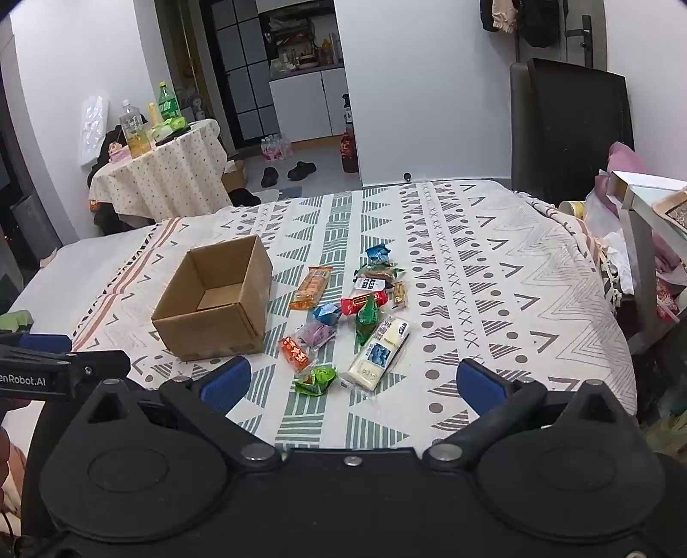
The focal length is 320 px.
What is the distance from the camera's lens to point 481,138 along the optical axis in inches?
61.64

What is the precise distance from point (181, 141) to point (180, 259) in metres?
0.522

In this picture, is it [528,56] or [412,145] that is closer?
[528,56]

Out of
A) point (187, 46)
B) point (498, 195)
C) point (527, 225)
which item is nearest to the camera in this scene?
point (527, 225)

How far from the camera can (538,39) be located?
2.775 feet

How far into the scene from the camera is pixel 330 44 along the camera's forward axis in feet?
8.298

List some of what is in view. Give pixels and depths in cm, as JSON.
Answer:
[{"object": "red pack", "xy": [358, 304], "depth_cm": 46.2}, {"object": "patterned bedspread", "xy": [493, 274], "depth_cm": 51.6}, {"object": "orange-red pack", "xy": [296, 352], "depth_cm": 43.6}, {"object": "green wrapper", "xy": [316, 379], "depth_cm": 39.2}, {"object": "long white pack", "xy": [380, 353], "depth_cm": 40.7}, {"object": "orange cracker pack", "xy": [311, 287], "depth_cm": 54.2}]

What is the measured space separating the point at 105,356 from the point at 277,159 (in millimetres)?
2806

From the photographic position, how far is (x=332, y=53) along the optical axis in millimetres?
2580

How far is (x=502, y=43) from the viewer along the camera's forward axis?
117.9cm

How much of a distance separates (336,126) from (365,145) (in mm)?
1254

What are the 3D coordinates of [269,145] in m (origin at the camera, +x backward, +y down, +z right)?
(-2.613, -1.216, -0.743)

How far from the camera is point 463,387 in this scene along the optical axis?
117 mm

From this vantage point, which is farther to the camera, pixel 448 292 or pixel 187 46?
pixel 187 46

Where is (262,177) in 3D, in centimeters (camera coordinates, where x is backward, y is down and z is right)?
(-238.4, -82.6, -71.5)

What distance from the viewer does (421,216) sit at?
2.300 feet

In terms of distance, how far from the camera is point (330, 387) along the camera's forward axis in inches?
15.91

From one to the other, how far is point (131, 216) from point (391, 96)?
1481mm
